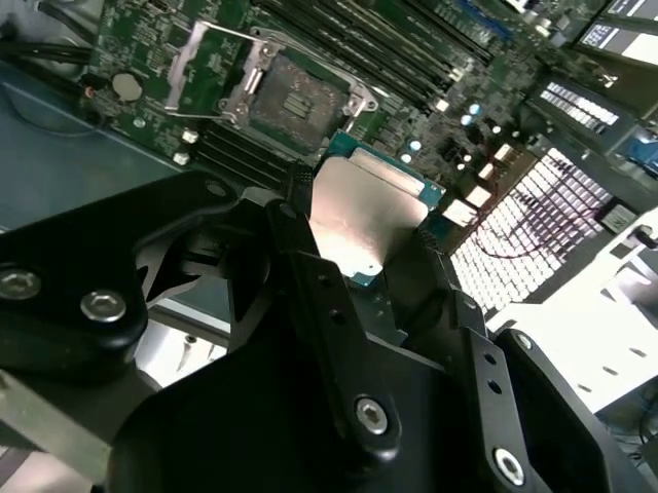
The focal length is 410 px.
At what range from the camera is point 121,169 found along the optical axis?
28.9 cm

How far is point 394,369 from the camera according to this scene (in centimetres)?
8.3

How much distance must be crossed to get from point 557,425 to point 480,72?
264 mm

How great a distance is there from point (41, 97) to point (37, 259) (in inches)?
12.22

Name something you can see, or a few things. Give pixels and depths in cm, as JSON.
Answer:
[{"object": "socket", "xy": [293, 98], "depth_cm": 30.0}, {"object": "cpu", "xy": [369, 200], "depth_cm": 14.3}]

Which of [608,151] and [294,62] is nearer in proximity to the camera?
[608,151]

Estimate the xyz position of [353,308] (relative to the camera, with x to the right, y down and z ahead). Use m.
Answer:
(0.005, 0.013, 0.083)

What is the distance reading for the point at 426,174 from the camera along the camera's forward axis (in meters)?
0.334

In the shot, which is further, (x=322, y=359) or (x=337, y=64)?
(x=337, y=64)

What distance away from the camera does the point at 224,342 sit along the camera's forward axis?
23.1 cm

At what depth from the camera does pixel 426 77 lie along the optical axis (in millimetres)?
289

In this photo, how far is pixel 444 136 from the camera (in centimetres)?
31.5

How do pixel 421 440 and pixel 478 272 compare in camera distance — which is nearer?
pixel 421 440

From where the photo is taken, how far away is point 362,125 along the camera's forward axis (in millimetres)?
312

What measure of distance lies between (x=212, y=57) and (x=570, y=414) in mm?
293

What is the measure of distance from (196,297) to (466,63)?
23.9cm

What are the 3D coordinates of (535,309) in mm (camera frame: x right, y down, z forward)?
(113, 36, 221)

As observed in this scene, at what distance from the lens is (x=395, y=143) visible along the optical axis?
319 mm
